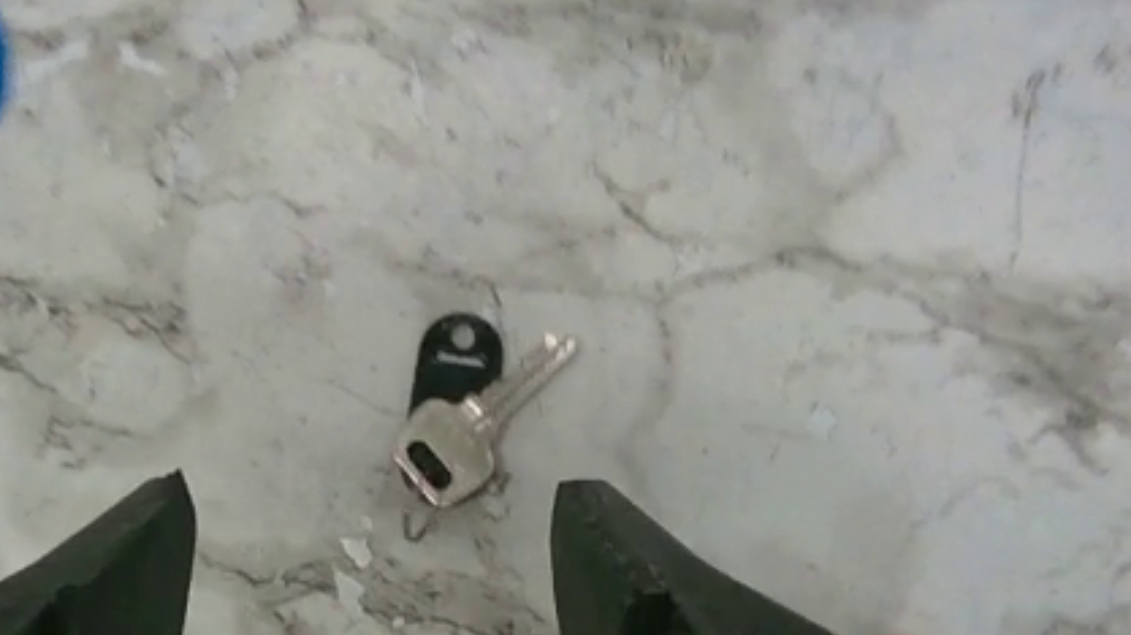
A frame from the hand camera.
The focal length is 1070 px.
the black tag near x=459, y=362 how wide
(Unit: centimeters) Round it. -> 2 centimeters
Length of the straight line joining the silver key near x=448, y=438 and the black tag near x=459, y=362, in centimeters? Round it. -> 2 centimeters
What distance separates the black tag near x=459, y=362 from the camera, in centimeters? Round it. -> 27 centimeters
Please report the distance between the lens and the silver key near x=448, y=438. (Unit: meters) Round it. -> 0.27 meters
